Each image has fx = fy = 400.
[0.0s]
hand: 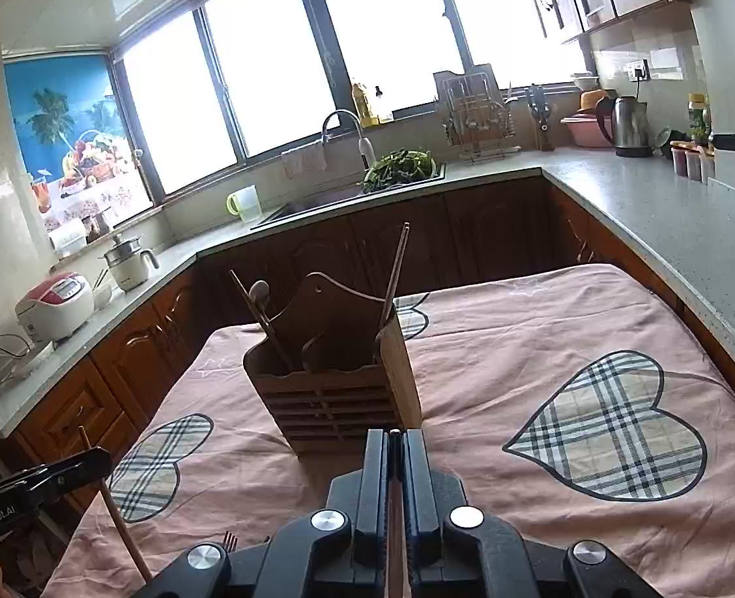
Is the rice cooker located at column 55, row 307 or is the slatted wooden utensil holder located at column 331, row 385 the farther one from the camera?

rice cooker

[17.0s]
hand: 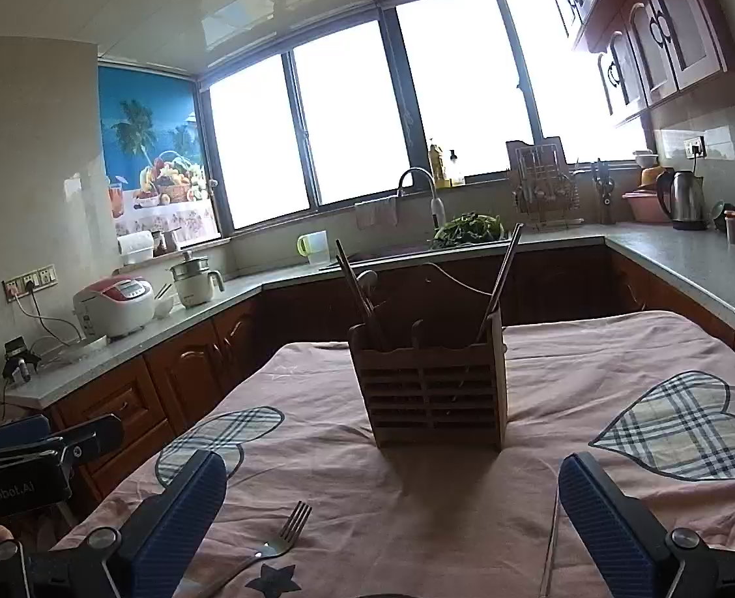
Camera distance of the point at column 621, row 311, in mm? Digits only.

1104

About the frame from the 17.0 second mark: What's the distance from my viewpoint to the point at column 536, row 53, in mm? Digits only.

1761

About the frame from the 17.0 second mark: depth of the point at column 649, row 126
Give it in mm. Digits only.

1605

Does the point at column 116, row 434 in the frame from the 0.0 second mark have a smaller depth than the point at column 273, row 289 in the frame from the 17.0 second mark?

Yes.

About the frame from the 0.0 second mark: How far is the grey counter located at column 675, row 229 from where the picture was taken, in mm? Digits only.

542

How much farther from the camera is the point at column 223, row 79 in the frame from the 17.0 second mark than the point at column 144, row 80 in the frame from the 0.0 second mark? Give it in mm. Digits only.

306

